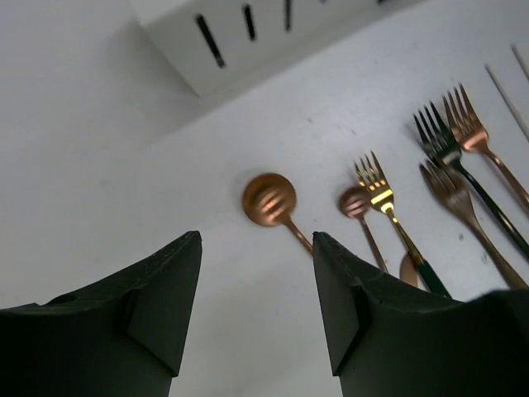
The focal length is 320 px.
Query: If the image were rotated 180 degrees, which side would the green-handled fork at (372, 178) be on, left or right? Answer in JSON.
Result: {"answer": "left"}
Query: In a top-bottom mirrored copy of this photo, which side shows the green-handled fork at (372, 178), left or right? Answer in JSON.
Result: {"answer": "right"}
